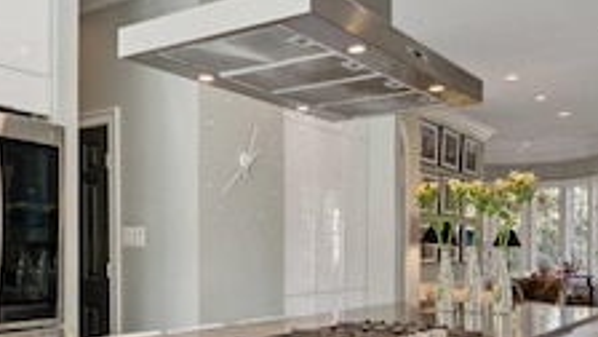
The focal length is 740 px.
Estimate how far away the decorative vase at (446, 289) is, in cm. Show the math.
Edge pixels: (445, 251), (445, 326)
Real size ≈ 30.6 cm
Apparent size = 326 - 251 = 75 px
Distance from the camera = focal length * real size / apparent size = 740 * 30.6 / 75 = 301.9 cm
